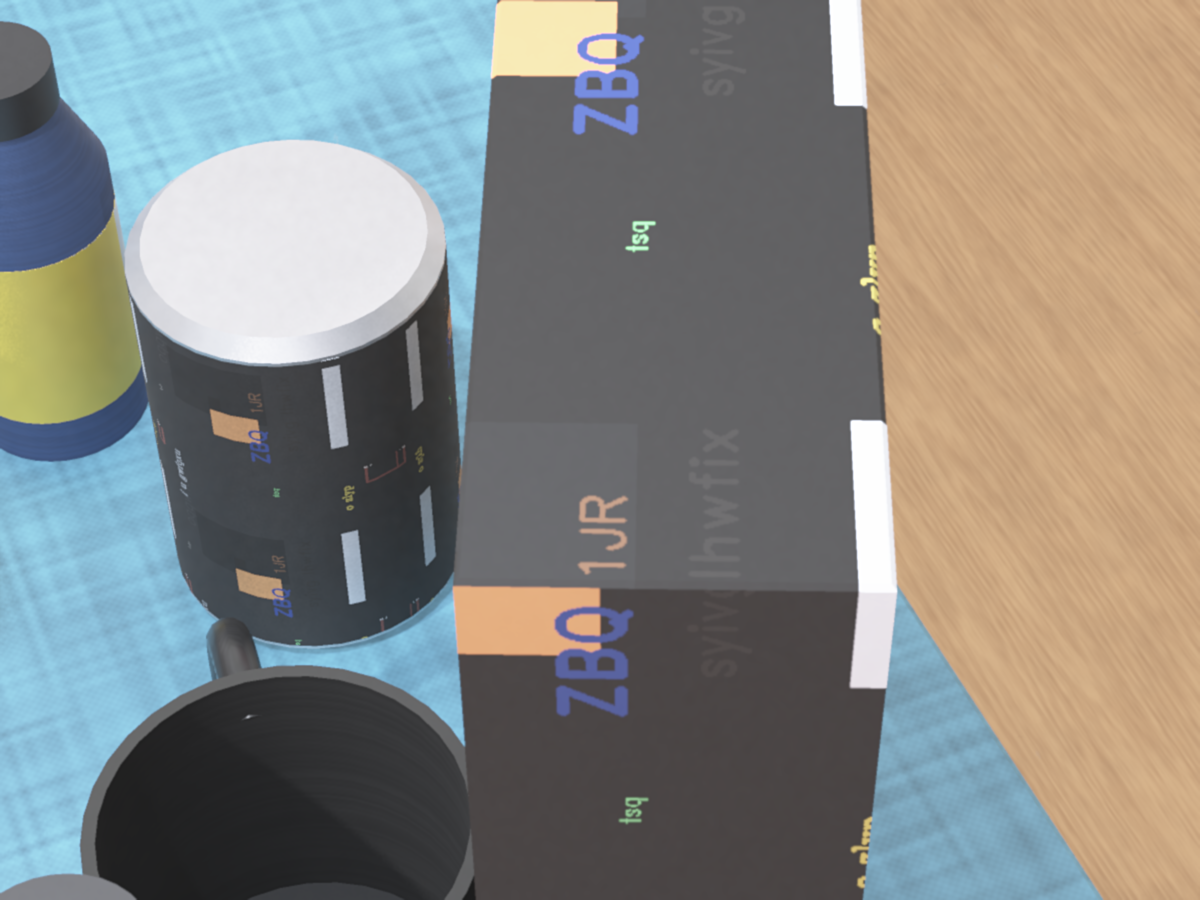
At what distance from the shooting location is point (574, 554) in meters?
0.371

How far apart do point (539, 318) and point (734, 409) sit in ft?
0.107

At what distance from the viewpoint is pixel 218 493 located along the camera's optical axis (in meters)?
0.660

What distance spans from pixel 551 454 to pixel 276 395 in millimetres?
255

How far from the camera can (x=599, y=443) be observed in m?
0.384

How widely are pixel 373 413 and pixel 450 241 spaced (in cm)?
16.7

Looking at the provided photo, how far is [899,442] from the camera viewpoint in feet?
5.896

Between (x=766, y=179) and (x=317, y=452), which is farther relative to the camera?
(x=317, y=452)

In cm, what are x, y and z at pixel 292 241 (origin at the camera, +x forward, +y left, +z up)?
(64.2, 7.0, 4.8)

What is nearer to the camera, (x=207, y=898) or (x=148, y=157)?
(x=207, y=898)

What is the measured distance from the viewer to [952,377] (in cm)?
183.5

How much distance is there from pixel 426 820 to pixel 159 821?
58mm

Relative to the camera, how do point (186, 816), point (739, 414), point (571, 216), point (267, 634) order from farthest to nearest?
1. point (267, 634)
2. point (186, 816)
3. point (571, 216)
4. point (739, 414)

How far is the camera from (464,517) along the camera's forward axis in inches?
14.78

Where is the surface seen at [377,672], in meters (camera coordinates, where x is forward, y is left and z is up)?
(0.697, 0.055, -0.055)

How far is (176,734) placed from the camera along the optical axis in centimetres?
59.1

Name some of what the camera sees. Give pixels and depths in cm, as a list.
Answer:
- can (301,388): 62.8 cm

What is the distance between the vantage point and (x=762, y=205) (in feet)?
1.365
